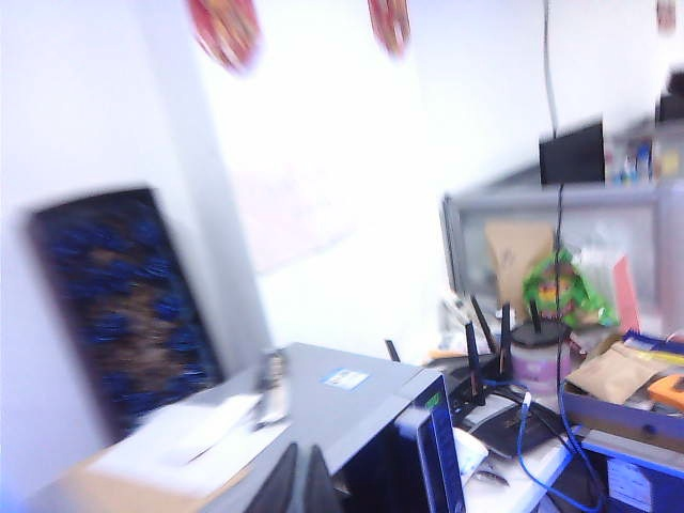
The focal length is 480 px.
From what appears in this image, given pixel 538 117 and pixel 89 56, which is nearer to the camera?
pixel 89 56

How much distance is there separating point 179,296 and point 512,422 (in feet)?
2.241

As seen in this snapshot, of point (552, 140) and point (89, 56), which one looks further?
point (552, 140)

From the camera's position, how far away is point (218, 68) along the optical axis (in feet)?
2.851

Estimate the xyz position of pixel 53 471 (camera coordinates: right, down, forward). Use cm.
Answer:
(-55.5, 40.0, 90.6)

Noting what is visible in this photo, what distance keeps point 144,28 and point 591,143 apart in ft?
5.114

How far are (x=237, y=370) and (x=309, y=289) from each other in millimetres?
270

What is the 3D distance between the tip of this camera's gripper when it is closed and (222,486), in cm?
50.8

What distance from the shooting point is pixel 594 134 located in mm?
1826

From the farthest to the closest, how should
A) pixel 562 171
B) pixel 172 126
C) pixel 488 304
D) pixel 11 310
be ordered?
pixel 562 171, pixel 488 304, pixel 172 126, pixel 11 310

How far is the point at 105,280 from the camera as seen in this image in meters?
0.870

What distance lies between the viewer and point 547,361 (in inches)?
41.20

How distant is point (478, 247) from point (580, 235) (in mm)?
326

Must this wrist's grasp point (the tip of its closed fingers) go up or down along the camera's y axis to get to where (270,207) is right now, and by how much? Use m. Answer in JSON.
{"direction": "up", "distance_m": 0.137}

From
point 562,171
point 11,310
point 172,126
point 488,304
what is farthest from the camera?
point 562,171

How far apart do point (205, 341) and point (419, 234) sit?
61.5 cm

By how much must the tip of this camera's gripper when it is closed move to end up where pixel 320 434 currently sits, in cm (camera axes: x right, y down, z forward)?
(-2.9, 17.9, 50.2)

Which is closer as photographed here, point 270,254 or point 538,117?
point 270,254

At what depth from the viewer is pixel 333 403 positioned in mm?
660

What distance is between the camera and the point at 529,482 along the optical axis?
0.830 metres

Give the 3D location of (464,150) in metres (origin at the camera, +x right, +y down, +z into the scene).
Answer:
(0.361, -0.344, 1.552)

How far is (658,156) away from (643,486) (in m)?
1.610

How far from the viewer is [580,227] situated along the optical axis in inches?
47.65

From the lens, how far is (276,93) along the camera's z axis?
0.950m

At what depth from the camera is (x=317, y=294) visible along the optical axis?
1050 millimetres

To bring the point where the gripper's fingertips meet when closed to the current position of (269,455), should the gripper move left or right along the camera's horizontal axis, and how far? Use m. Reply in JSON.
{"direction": "left", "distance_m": 0.087}

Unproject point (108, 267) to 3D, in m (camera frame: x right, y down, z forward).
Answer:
(-0.438, 0.018, 0.878)
